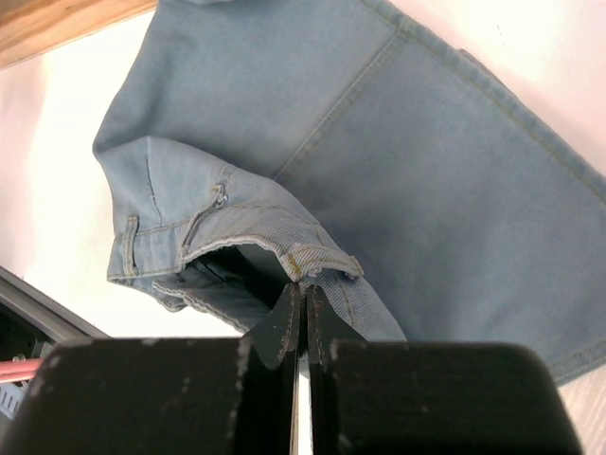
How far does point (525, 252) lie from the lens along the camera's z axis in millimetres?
273

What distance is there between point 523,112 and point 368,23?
0.470 feet

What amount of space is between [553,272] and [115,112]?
408 millimetres

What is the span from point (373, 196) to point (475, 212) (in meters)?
0.080

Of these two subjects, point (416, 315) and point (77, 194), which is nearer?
point (416, 315)

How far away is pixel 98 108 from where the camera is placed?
41.5 centimetres

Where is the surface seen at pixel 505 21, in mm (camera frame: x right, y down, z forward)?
(153, -163, 280)

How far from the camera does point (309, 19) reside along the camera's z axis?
0.324 m

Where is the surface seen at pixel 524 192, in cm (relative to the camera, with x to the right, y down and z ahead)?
(16.3, -3.0, 27.3)

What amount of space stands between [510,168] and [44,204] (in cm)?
50.0

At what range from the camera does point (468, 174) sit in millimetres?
285

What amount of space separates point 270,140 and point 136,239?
15.0 cm

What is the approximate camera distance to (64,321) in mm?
431

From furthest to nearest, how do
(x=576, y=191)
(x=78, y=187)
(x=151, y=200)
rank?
(x=78, y=187)
(x=151, y=200)
(x=576, y=191)

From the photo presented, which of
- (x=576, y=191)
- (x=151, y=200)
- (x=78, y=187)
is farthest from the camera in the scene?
(x=78, y=187)

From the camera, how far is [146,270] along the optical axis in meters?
0.322

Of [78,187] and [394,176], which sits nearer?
[394,176]

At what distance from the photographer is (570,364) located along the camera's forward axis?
0.867 ft

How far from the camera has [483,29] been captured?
28.5cm

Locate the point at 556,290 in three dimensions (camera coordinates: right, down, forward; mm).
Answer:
(182, 41, 266)

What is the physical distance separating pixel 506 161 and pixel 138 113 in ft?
1.096

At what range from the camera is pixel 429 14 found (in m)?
0.297
